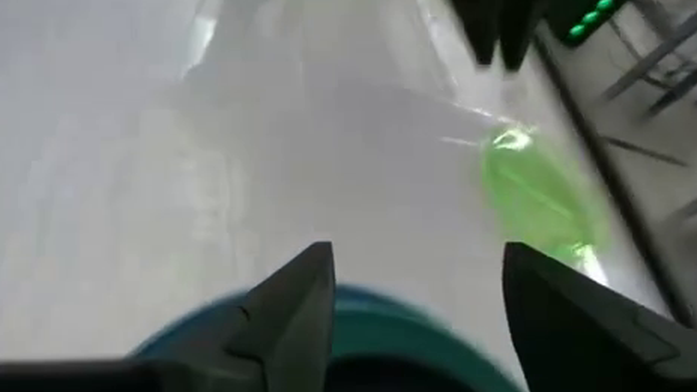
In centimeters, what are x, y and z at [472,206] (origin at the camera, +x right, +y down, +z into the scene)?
(10.6, 0.9, 40.9)

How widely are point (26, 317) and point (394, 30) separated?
1.382 ft

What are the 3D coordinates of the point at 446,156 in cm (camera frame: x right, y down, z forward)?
(8.9, -3.5, 43.2)

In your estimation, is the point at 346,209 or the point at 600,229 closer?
the point at 346,209

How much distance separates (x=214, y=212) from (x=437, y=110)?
10.27 inches

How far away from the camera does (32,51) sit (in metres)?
0.294

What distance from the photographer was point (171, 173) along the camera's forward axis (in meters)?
0.291

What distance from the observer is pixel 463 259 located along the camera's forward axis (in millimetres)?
367

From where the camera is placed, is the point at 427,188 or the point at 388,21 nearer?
the point at 427,188

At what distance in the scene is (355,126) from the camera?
0.395 m

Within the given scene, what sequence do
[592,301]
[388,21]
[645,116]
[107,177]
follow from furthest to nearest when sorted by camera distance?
1. [645,116]
2. [388,21]
3. [107,177]
4. [592,301]

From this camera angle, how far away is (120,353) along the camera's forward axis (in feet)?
0.742

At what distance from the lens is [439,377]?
0.259 metres

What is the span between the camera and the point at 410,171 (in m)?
0.396

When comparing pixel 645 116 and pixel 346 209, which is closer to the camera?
pixel 346 209

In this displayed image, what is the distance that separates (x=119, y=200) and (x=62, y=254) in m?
0.041

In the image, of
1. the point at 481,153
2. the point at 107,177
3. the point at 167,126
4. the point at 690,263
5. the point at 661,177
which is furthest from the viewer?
the point at 661,177

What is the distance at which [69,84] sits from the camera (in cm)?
29.3

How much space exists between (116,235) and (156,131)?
0.249ft

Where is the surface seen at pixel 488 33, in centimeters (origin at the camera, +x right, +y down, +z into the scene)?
(10.1, -11.7, 34.2)

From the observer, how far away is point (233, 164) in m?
0.316

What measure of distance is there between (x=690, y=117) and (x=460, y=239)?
434.1 cm

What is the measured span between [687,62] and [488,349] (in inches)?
155.04
